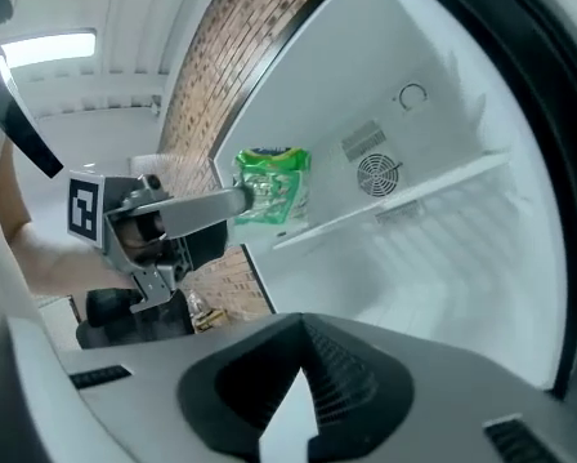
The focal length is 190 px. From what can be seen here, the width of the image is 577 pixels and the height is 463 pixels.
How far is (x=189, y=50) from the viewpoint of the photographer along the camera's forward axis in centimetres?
92.1

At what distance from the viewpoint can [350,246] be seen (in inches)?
16.70

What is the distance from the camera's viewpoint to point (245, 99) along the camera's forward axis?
0.709 ft

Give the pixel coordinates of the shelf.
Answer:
(437, 188)

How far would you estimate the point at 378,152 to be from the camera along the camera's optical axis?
1.012 ft

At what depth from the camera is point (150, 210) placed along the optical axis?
0.466 feet

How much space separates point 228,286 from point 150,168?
2.08 metres

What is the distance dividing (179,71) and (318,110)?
1.55 meters

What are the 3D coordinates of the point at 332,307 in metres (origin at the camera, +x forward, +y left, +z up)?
(0.406, -0.095, -0.167)

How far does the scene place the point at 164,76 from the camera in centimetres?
124.3

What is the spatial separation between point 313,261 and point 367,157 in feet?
0.77

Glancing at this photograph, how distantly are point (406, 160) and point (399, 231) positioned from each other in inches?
5.25

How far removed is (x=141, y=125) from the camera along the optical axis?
1581mm

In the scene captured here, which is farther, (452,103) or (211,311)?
(211,311)

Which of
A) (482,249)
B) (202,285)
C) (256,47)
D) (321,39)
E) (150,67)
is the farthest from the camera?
(202,285)

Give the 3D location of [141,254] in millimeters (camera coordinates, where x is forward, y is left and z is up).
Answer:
(154, 132, -23)

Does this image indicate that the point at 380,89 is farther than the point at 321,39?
Yes

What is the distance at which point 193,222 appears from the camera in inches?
5.94
